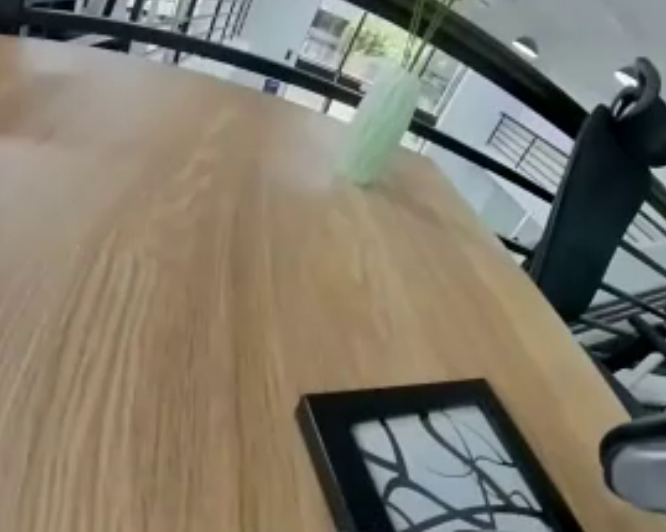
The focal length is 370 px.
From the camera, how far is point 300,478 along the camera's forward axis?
130 millimetres

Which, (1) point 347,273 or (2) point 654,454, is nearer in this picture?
(2) point 654,454

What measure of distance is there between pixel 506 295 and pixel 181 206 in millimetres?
291

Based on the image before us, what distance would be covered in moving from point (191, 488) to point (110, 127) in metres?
0.330

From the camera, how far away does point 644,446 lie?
0.312 feet

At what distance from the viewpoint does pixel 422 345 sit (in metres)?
0.226

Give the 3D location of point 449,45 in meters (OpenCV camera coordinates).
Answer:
(0.210, -0.448, 0.701)

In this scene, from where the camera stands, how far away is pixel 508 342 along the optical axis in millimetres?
271

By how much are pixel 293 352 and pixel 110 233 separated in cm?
12.8

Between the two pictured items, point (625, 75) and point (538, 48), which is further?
point (538, 48)

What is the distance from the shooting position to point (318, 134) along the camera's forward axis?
1.736ft

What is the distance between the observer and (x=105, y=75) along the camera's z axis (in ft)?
1.471

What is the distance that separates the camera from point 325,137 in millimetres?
534

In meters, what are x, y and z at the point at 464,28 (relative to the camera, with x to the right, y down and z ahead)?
(0.233, -0.479, 0.677)

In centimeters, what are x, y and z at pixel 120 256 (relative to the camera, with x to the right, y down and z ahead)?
(-11.5, -0.9, 20.0)

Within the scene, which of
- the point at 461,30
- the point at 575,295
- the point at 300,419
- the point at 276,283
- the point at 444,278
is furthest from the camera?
the point at 575,295

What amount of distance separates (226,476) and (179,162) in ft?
0.865

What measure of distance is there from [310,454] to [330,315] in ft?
0.305

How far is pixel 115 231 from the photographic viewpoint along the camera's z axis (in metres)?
0.215

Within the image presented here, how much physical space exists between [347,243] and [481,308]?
0.124 m

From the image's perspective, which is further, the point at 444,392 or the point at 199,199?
the point at 199,199

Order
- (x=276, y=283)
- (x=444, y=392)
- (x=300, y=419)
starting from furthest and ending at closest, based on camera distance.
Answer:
(x=276, y=283) → (x=444, y=392) → (x=300, y=419)

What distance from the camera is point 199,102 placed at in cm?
46.7
